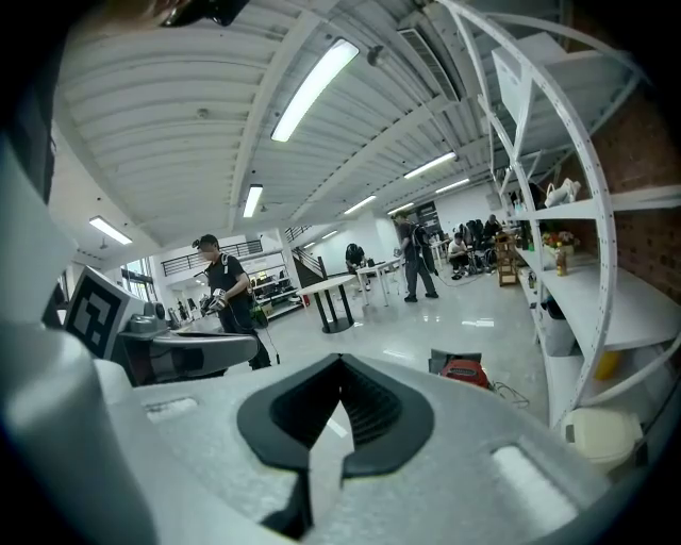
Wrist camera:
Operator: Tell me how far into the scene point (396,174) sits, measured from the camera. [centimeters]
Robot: 374.0 centimeters
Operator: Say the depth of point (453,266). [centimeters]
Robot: 349.4 centimeters
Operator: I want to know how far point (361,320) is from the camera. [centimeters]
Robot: 255.1 centimeters
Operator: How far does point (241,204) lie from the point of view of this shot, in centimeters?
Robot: 298.2 centimeters
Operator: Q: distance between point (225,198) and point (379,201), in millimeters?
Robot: 4170 millimeters
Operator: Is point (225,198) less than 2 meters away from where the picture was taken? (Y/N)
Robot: N
